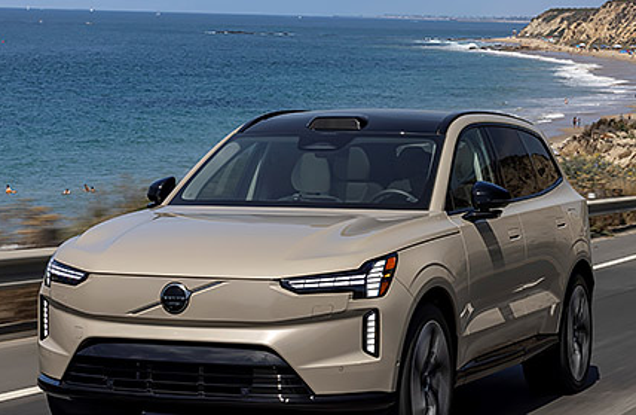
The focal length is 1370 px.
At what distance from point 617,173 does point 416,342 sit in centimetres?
2471

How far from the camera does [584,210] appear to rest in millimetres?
9134

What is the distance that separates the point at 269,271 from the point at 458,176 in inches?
76.2

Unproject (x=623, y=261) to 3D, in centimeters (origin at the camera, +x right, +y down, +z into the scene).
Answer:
(413, 72, 1857)

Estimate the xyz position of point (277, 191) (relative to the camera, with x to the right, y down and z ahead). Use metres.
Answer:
(-0.22, -0.09, 7.48)

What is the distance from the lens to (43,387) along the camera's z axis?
6.35 m

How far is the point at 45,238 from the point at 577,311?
5.63 metres

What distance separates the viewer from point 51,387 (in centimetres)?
629

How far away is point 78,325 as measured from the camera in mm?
6147

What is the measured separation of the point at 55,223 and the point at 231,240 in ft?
24.2

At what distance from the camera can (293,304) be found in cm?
589

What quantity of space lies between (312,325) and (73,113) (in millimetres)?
70806

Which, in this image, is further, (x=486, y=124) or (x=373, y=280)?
(x=486, y=124)

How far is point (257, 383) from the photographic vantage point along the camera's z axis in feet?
19.4

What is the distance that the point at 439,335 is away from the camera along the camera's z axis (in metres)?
6.66

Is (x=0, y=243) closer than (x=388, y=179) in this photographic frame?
No

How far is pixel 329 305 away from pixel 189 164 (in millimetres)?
42833

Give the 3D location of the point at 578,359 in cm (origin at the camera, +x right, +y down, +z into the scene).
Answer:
(171, 100, 900)

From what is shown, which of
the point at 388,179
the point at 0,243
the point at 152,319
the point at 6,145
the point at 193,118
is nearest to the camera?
the point at 152,319

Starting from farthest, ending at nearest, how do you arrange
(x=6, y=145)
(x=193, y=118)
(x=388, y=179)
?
(x=193, y=118)
(x=6, y=145)
(x=388, y=179)

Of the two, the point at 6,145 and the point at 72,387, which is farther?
the point at 6,145

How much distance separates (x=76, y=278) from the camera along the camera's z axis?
621 centimetres

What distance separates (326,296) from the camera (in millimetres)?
5954
